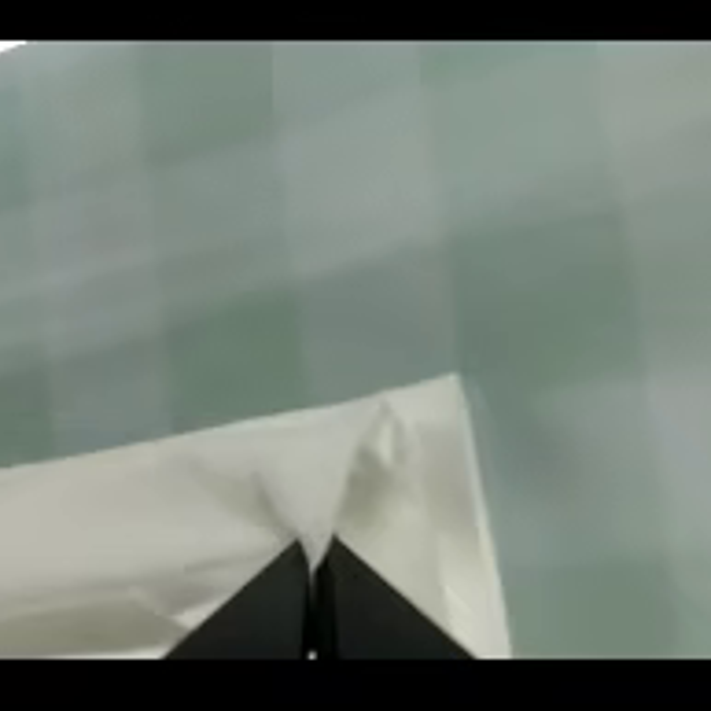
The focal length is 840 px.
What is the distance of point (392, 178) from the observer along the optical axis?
20.8cm

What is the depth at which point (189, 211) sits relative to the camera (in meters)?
0.224

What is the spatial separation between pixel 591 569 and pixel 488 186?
0.089 metres

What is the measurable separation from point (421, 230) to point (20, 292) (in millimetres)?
118

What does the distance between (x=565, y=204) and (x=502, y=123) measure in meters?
0.025

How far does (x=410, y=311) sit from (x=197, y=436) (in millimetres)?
65

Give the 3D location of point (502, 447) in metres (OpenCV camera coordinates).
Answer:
(0.033, 0.021, 0.192)

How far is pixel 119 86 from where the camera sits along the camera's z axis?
0.237 m

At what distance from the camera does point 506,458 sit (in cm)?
19.2

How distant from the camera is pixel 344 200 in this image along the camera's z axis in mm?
211

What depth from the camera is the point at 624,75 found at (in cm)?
19.3

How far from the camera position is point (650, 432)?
0.183m

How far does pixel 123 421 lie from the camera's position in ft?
0.734

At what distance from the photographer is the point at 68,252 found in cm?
23.5

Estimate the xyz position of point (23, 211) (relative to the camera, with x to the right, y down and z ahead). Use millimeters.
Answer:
(-96, -42, 242)

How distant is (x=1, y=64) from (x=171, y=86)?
0.060 metres

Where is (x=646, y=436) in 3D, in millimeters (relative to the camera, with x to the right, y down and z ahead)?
(62, 17, 183)
